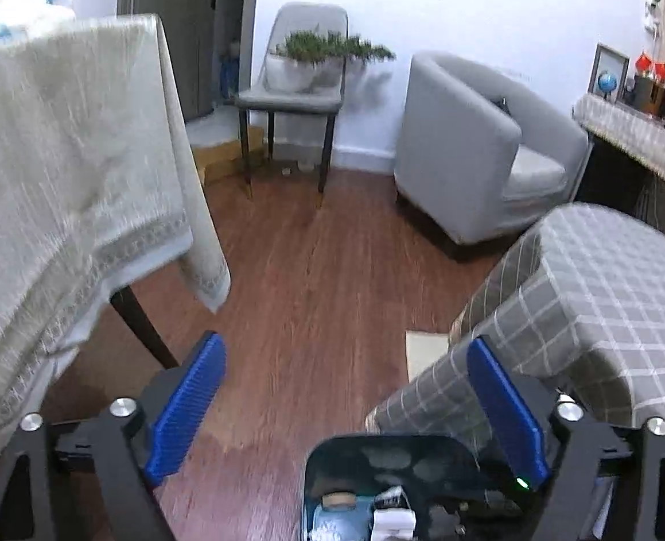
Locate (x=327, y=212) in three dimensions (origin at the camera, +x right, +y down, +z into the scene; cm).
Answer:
(-2.2, -23.7, 142.7)

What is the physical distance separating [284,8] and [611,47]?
175.4 centimetres

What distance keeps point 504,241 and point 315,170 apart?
0.988 meters

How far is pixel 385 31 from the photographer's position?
136.2 centimetres

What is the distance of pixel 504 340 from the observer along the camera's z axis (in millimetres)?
351

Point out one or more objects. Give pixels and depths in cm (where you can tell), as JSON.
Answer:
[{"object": "grey checked table", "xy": [634, 321], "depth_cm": 26.6}, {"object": "plant", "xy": [313, 47], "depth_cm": 110.8}, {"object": "grey armchair", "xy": [473, 149], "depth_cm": 98.1}, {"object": "torn white carton", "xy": [393, 522], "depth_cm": 49.5}, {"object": "cream-clothed table", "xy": [3, 217]}]

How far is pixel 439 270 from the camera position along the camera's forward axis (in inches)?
46.79

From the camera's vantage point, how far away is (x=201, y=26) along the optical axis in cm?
197.5

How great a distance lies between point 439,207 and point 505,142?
0.364 m

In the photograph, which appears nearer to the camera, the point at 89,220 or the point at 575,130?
the point at 89,220

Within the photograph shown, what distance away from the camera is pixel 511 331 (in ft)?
1.126

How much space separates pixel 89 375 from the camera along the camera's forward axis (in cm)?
70.4

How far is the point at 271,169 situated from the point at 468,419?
156.6 centimetres

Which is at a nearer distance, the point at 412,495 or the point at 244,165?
the point at 412,495

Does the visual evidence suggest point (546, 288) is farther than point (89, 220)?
Yes

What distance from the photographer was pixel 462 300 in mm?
1072

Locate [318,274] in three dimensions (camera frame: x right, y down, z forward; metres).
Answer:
(-0.044, 0.012, 1.119)

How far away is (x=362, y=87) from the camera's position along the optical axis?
1558 millimetres
